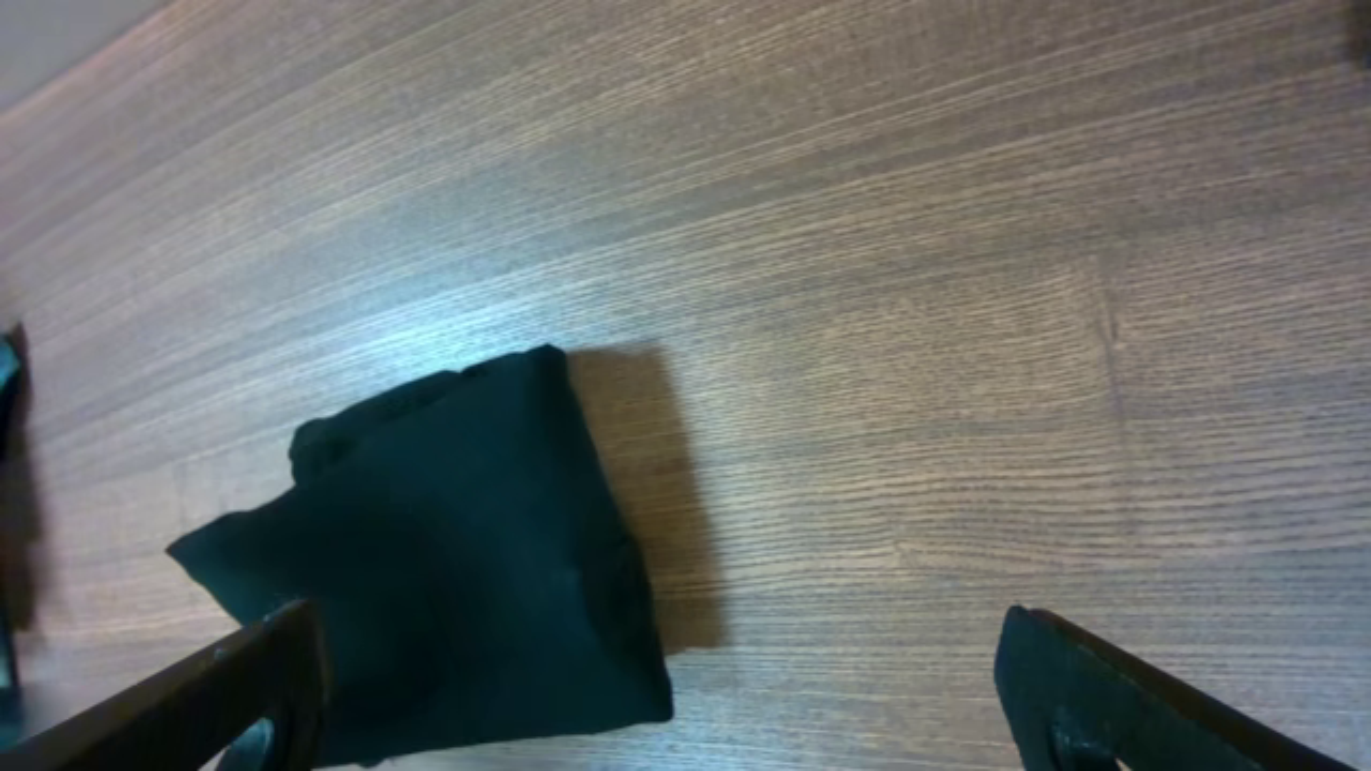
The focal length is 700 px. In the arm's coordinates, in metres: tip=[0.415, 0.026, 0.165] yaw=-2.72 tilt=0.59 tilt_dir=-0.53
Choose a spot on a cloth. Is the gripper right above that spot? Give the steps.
Cloth: at (444, 532)
Going straight down, the gripper lands at: (850, 495)
Offset right in the image ~ -0.139 m
Offset up in the image ~ -0.014 m
Image right, in the arm's axes = (cos(yaw), sin(yaw)) = (cos(-2.72), sin(-2.72)) = (-0.912, -0.409)
Image up, in the arm's axes = (-sin(yaw), cos(yaw)) = (0.409, -0.912)
Move = offset right * image right + offset up * image up = -0.139 * (-0.912, -0.409) + (-0.014) * (0.409, -0.912) = (0.121, 0.070) m
New position = tip + move = (0.415, 0.026) + (0.121, 0.070) = (0.536, 0.096) m
Distance to move = sqrt(0.121**2 + 0.070**2) = 0.140 m
Lined up (within 0.02 m)? 0.140 >= 0.02, so no
